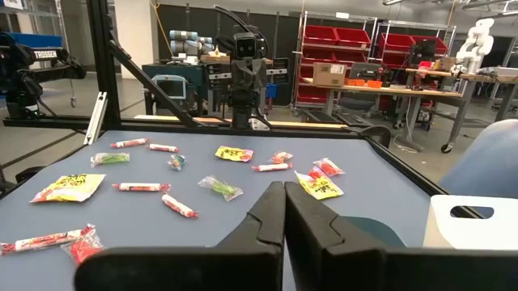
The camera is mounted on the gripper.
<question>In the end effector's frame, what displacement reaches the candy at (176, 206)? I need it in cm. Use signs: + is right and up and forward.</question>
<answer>(-13.7, -16.5, 23.8)</answer>
